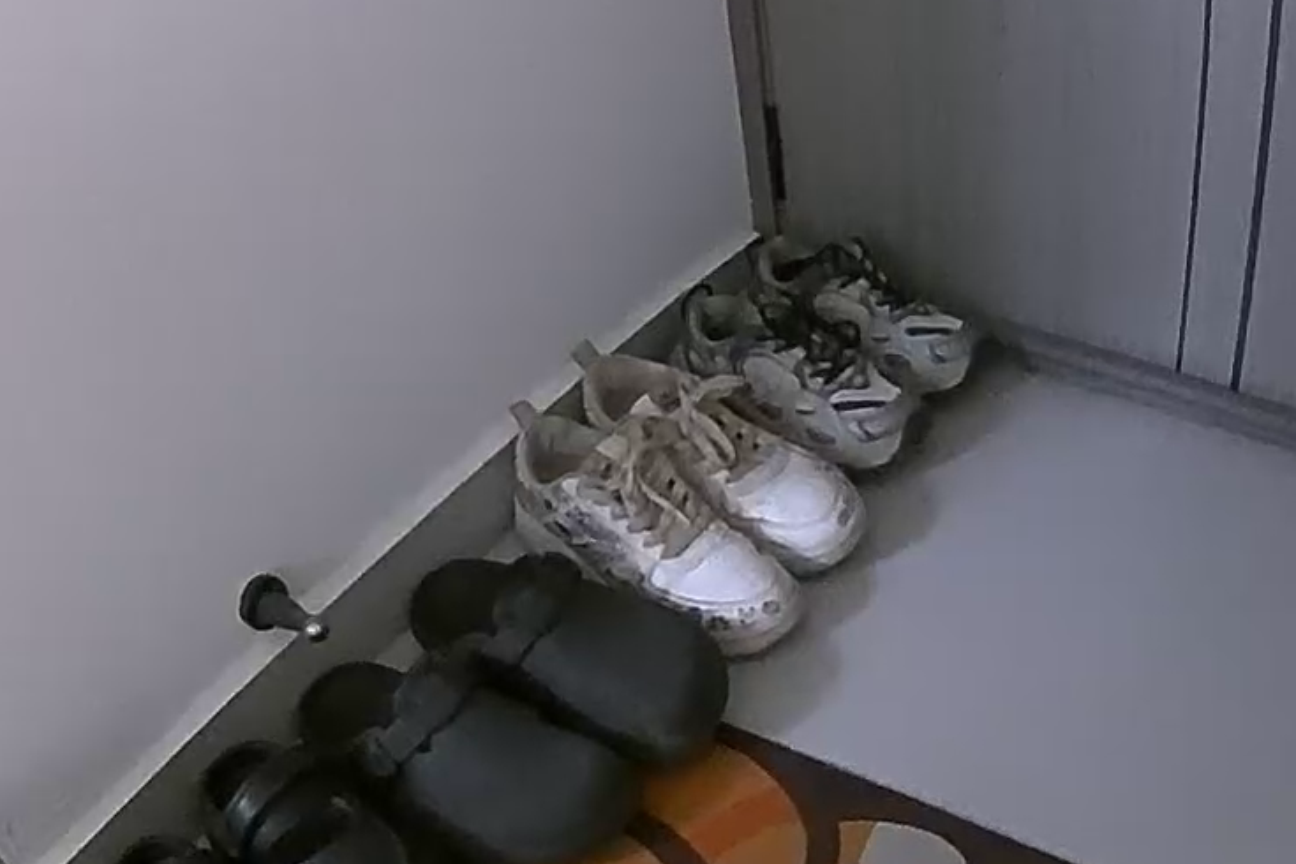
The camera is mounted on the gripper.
Operator: Not the pixel distance, the real one: how far is the patterned sneaker at 771,489 from the black slide sandal at 614,663?
Robot: The distance is about 0.195 metres.
Operator: Give me the depth of the patterned sneaker at 771,489.
Robot: Close to 0.997 metres.
Operator: Set the gripper width for the black slide sandal at 614,663: how wide is it?
Robot: The black slide sandal at 614,663: about 0.098 metres.
Operator: How far does the camera sit from the black slide sandal at 614,663?
Robot: Roughly 0.888 metres.
